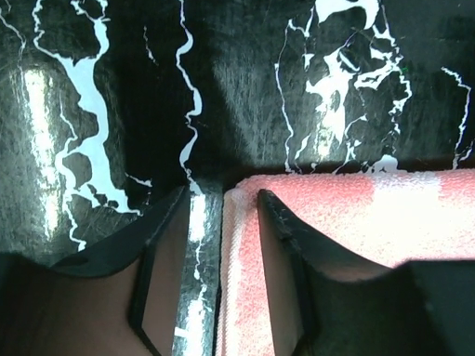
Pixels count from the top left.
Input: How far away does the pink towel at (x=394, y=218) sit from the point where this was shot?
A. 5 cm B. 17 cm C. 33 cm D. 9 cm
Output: B
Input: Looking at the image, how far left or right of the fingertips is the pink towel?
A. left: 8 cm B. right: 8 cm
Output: B
